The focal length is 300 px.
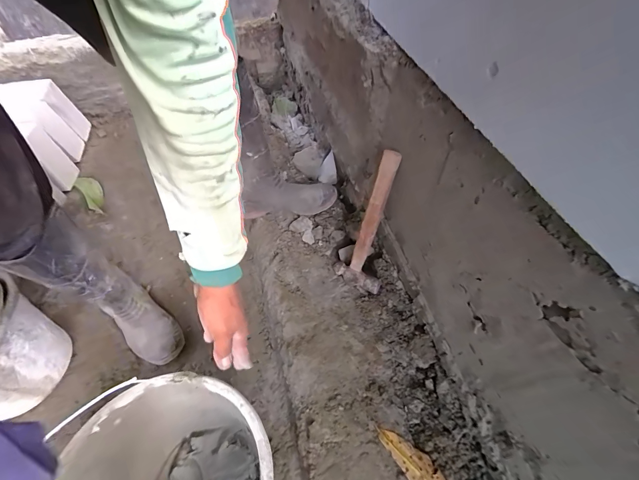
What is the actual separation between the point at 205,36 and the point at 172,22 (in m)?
0.025

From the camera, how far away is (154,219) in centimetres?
98.0

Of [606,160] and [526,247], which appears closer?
[606,160]

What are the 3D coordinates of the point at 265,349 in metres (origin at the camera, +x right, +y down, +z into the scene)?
(-0.120, 0.245, 0.677)

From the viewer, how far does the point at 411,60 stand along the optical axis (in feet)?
1.453

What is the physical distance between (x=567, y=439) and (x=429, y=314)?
0.248 m

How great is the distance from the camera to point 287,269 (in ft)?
2.244

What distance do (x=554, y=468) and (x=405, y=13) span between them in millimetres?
596

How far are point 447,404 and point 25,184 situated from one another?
0.746 m

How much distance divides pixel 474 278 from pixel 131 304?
0.691 m

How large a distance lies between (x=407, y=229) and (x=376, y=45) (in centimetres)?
31.8

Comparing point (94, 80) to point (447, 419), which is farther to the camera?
point (94, 80)

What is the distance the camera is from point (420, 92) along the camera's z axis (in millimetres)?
446

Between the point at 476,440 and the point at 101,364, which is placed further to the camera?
the point at 101,364

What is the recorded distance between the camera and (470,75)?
0.339 metres

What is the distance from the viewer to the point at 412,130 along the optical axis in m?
0.493

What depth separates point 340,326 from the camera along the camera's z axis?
2.022 ft

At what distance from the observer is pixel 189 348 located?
2.321ft

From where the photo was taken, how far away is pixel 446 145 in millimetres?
413

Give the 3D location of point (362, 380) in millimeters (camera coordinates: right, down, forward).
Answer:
(80, 258, 553)

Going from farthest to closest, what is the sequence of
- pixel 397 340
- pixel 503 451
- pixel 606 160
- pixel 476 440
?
pixel 397 340
pixel 476 440
pixel 503 451
pixel 606 160

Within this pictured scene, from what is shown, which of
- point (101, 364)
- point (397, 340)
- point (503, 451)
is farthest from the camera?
point (101, 364)

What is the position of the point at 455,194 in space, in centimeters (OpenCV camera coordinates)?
(19.0, -6.4, 42.1)
